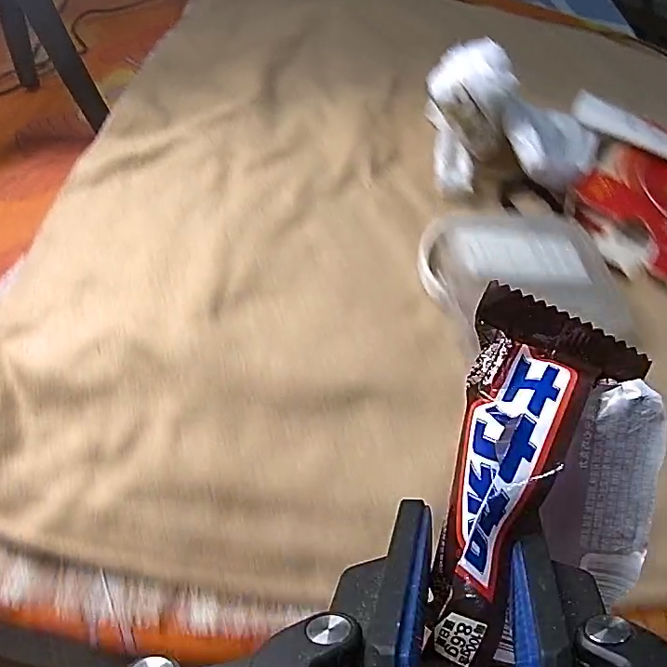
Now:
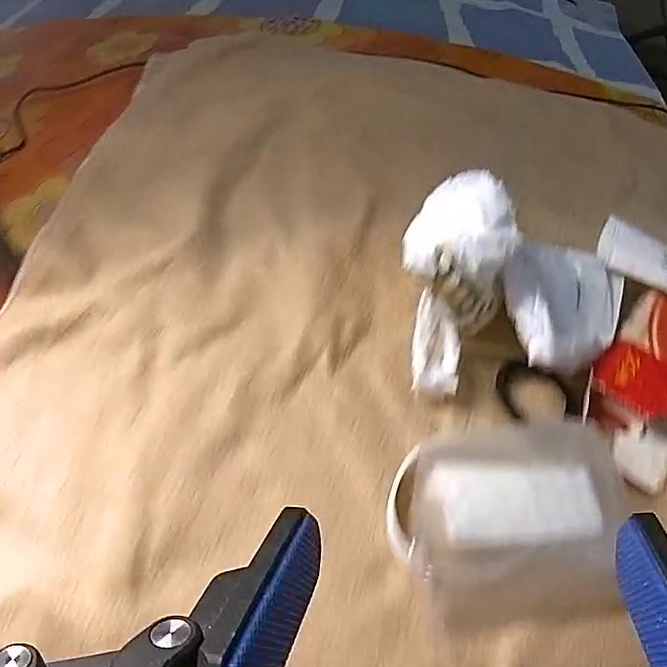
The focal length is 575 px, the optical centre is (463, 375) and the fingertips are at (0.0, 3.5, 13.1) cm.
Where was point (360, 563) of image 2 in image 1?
[397, 301]
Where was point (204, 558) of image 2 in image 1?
[274, 295]
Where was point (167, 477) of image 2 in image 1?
[243, 245]
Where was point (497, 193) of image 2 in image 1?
[498, 51]
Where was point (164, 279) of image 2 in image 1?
[234, 122]
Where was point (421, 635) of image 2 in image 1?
[450, 349]
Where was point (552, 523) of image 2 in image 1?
[550, 271]
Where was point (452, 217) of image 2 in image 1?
[465, 64]
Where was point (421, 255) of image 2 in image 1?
[443, 88]
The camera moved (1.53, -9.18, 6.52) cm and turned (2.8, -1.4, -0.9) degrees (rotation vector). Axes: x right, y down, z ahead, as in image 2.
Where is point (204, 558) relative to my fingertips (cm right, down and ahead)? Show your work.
In image 1: (274, 295)
Lens distortion: too large to triangulate
Estimated depth ≈ 18.7 cm
Right of the camera ≈ -9.5 cm
Down from the camera ≈ 6.7 cm
From the fingertips = (right, down, depth) − fingertips = (-9.5, 6.7, 18.7) − (0.0, 3.5, 13.1) = (-9.5, 3.2, 5.6) cm
If I closed now, would that point be between the fingertips? no
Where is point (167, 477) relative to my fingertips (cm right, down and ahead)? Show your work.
In image 1: (243, 245)
Lens distortion: too large to triangulate
Estimated depth ≈ 19.9 cm
Right of the camera ≈ -11.4 cm
Down from the camera ≈ 4.0 cm
From the fingertips = (right, down, depth) − fingertips = (-11.4, 4.0, 19.9) − (0.0, 3.5, 13.1) = (-11.4, 0.5, 6.8) cm
If I closed now, would that point be between the fingertips? no
